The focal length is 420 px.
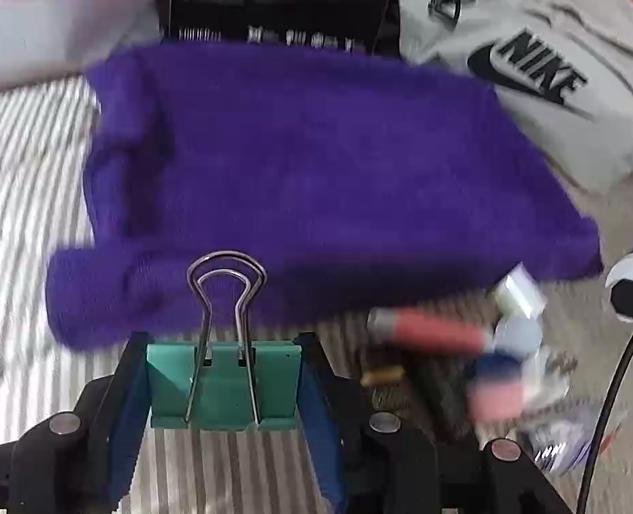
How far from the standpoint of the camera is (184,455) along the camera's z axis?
0.524ft

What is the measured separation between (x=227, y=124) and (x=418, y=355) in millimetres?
197

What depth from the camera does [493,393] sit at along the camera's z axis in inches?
7.91

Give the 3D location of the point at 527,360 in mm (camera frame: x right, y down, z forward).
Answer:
(122, 58, 211)

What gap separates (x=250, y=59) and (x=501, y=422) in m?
0.307

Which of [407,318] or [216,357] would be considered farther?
[407,318]

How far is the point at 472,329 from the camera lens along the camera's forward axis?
0.717 feet

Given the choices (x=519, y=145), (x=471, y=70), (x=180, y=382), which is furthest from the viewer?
(x=471, y=70)

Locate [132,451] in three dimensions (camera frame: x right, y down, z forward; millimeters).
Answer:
(-39, 44, 79)

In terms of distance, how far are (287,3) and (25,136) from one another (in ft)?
0.844

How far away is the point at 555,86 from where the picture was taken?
13.34 inches

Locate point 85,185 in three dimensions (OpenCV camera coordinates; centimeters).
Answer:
(-11.6, -3.6, 18.7)

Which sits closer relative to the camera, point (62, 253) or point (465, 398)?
point (62, 253)

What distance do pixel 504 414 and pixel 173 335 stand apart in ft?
0.586

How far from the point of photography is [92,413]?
7.2 cm

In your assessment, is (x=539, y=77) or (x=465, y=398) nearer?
(x=465, y=398)

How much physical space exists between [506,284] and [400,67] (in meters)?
0.218

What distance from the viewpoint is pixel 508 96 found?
36.9 cm

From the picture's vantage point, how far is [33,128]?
242 mm

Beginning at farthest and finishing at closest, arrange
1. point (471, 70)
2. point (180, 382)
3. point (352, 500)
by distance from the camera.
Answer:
point (471, 70) → point (180, 382) → point (352, 500)

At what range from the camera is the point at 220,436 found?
0.555 ft

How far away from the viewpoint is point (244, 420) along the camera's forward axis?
0.357ft

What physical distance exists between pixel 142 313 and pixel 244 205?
96 mm
